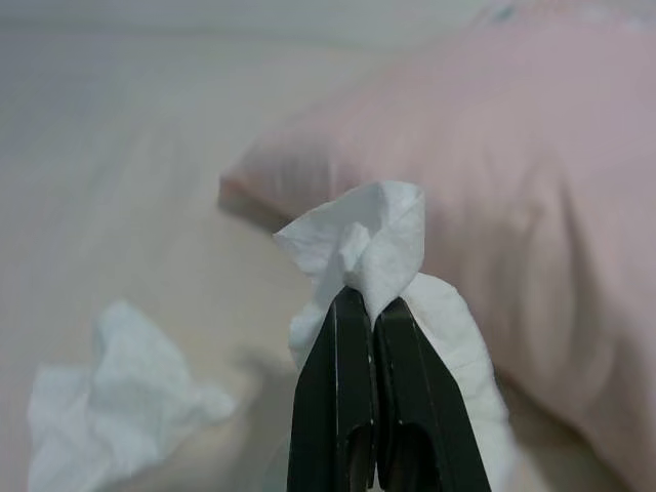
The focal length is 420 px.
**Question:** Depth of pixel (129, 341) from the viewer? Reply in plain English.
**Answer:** From the viewpoint of this photo, pixel (129, 341) is 8.7 in away.

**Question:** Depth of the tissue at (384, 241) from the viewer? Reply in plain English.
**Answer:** From the viewpoint of this photo, the tissue at (384, 241) is 3.9 in away.

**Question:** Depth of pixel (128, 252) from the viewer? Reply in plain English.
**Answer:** From the viewpoint of this photo, pixel (128, 252) is 11.9 in away.

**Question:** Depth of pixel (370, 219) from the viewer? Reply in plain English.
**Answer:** From the viewpoint of this photo, pixel (370, 219) is 4.4 in away.

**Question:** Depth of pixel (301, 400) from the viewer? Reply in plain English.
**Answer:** From the viewpoint of this photo, pixel (301, 400) is 2.8 in away.

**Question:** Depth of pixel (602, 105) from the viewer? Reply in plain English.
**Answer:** From the viewpoint of this photo, pixel (602, 105) is 8.7 in away.

